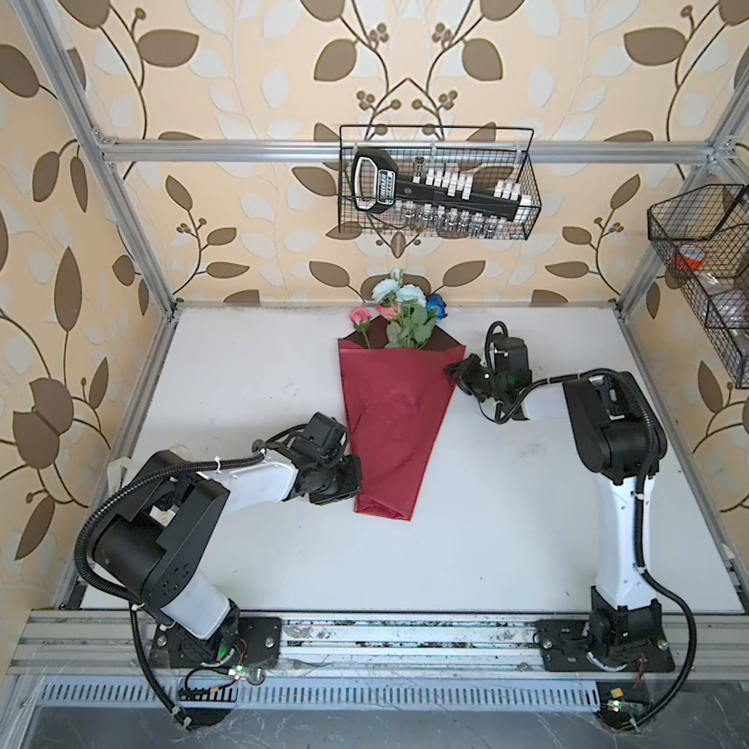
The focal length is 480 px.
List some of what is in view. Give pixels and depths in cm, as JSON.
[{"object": "black tool in basket", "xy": [378, 184], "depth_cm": 87.7}]
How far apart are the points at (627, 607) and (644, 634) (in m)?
0.053
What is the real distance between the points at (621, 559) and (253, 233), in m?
0.938
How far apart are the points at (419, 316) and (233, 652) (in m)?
0.756
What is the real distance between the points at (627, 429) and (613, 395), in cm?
7.6
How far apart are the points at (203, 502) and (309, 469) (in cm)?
23.8
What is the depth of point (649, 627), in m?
0.657
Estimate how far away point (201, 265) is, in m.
1.182
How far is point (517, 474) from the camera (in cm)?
94.0
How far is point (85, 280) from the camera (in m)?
0.923
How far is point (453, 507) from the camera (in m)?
0.900
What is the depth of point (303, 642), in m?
0.767
